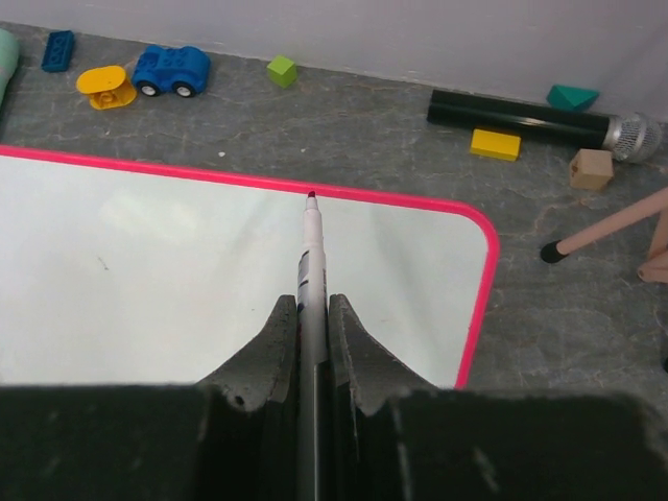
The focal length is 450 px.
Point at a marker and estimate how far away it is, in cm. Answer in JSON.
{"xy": [311, 266], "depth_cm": 15.4}
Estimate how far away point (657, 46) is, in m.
0.435
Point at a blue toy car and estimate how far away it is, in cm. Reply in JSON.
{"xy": [170, 68], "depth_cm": 55.1}
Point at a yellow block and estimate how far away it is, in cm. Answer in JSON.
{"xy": [496, 145], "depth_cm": 49.8}
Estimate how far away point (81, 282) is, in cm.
27.9
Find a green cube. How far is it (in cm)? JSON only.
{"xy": [281, 68], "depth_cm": 54.9}
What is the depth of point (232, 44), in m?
0.583
